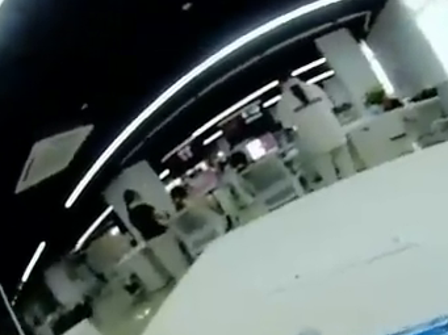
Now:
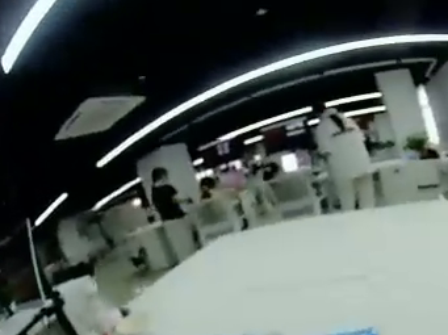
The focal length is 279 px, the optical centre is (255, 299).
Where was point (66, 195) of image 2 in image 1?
[44, 243]
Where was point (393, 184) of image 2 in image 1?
[366, 143]
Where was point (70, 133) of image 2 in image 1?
[29, 182]
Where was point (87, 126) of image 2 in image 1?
[44, 170]
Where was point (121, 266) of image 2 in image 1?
[118, 298]
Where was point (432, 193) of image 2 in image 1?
[406, 143]
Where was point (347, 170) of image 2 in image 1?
[321, 140]
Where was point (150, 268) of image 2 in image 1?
[146, 291]
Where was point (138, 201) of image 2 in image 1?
[116, 230]
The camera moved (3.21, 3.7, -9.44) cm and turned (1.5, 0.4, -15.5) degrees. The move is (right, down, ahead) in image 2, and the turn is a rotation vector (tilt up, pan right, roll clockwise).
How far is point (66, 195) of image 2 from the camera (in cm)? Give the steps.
Same point in image 1: (44, 243)
Lens distortion: too large to triangulate
Estimated depth: about 422.0 cm
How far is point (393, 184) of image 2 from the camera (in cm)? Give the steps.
Same point in image 1: (366, 143)
Lens distortion: too large to triangulate
Estimated depth: about 268.2 cm
